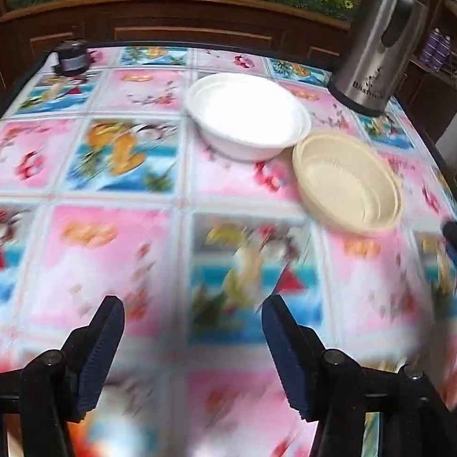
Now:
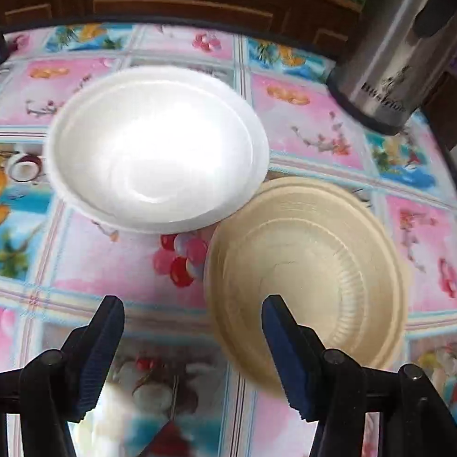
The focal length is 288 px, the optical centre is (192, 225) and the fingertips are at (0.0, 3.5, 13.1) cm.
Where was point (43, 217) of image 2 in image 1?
[174, 159]
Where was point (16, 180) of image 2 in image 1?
[143, 140]
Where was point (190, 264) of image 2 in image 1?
[276, 179]
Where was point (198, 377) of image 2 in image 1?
[295, 239]
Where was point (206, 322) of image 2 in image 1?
[293, 207]
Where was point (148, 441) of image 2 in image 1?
[275, 282]
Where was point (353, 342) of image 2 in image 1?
[376, 220]
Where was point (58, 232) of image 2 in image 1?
[189, 166]
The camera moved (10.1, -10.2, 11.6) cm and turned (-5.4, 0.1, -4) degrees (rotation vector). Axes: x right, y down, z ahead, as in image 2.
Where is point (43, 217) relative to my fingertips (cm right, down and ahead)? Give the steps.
Match in image 1: (174, 159)
Lens distortion: too large to triangulate
Depth by eye: about 20.1 cm
Right of the camera: about -11.5 cm
Down from the camera: about -0.6 cm
From the fingertips = (right, down, depth) - fingertips = (-11.5, -0.6, 20.1) - (0.0, 3.5, 13.1) = (-11.5, -4.1, 7.0) cm
Between the fingers? no
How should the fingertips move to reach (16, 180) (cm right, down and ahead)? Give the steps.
Match in image 1: (143, 140)
Lens distortion: too large to triangulate
Depth by eye: about 21.3 cm
Right of the camera: about -15.2 cm
Down from the camera: about -3.9 cm
From the fingertips = (right, down, depth) - fingertips = (-15.2, -3.9, 21.3) - (0.0, 3.5, 13.1) = (-15.2, -7.4, 8.2) cm
Between the fingers? no
